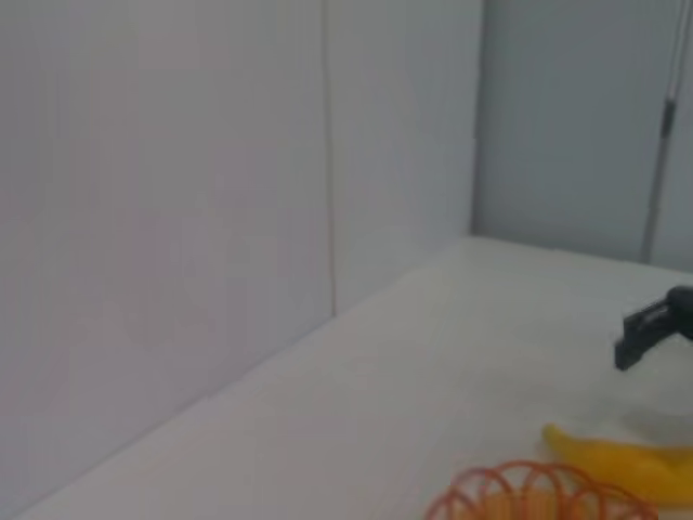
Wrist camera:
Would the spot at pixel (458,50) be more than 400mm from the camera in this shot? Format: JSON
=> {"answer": true}
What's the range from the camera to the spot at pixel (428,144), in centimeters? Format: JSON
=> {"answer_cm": 81.0}
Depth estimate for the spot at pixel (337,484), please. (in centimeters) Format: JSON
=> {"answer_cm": 47.0}
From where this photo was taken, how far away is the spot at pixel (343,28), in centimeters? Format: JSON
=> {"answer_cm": 61.1}
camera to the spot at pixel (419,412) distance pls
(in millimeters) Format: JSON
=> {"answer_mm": 554}
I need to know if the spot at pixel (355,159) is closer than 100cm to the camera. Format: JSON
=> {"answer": true}
